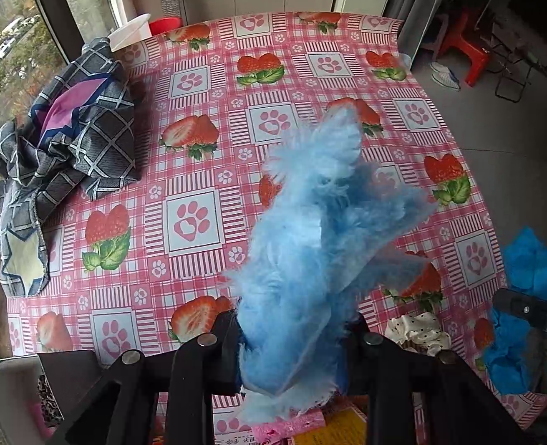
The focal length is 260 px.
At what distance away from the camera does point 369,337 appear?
7.5 cm

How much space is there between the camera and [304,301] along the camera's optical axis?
0.072 meters

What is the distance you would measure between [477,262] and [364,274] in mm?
324

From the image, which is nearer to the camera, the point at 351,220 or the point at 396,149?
the point at 351,220

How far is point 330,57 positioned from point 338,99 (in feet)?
0.381

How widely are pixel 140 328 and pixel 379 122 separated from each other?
0.427m

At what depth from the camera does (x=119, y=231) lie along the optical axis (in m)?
0.282

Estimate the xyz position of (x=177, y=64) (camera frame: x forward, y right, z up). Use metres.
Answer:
(0.382, -0.181, 0.289)

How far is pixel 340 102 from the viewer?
1.177 ft

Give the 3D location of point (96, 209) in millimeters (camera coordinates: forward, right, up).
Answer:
(292, -245, 18)

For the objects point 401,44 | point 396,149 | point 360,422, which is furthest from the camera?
point 401,44

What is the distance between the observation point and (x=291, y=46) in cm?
39.2

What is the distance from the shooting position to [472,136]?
1.082 meters

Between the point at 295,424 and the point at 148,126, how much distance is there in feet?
1.382

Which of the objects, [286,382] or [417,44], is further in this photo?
[417,44]

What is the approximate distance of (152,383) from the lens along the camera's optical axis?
0.063 meters

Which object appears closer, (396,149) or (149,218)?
(149,218)

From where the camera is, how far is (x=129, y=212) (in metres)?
0.291

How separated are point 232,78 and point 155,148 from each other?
171 mm

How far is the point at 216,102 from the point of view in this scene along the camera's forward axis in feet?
1.156

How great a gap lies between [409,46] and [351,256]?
5.245 feet

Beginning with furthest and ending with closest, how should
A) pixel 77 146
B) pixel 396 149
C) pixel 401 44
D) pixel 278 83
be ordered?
pixel 401 44
pixel 278 83
pixel 396 149
pixel 77 146

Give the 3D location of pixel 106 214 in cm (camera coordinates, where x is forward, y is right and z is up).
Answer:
(29.0, -22.3, 1.1)
